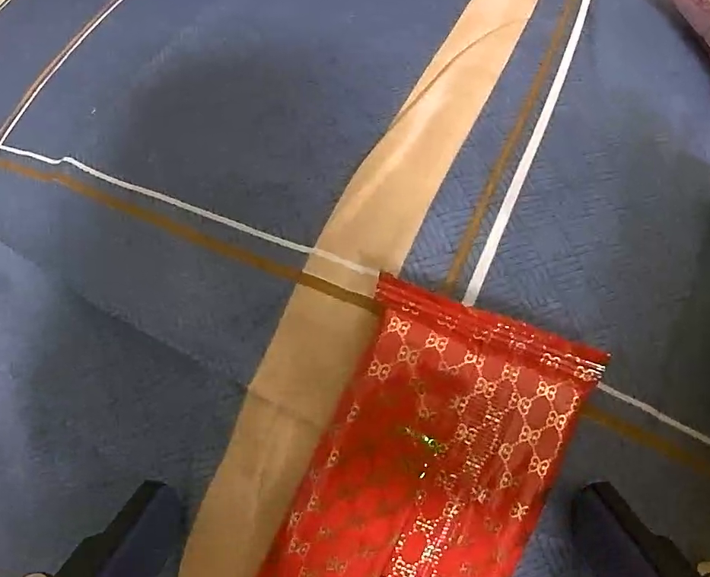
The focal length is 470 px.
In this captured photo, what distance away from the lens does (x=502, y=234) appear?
0.13 metres

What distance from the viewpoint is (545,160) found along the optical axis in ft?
0.44

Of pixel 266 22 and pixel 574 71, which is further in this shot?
pixel 266 22

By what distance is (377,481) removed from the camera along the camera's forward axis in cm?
10.1

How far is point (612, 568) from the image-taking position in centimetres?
7.5

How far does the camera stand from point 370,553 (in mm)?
94

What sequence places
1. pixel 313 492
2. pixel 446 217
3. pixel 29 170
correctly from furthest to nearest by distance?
pixel 29 170 > pixel 446 217 > pixel 313 492

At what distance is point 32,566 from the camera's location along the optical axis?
105 mm

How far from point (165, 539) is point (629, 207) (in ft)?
0.52

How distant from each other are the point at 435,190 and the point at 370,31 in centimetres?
8.1

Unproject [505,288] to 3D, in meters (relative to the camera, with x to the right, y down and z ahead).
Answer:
(0.040, -0.001, 0.120)

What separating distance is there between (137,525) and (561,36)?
0.21 metres

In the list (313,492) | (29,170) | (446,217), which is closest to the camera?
(313,492)

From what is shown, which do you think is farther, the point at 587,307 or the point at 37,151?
the point at 37,151

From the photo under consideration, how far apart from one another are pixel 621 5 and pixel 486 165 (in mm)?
132

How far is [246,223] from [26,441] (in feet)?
0.34

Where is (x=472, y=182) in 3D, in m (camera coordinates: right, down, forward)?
(0.034, -0.032, 0.133)

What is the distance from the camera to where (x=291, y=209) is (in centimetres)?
13.6

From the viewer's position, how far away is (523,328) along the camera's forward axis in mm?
110

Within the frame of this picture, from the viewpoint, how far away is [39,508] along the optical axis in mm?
112

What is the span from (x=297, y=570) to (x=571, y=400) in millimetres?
77

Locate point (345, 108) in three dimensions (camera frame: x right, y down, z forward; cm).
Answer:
(-0.4, -6.1, 14.9)

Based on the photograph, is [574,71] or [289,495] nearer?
[289,495]
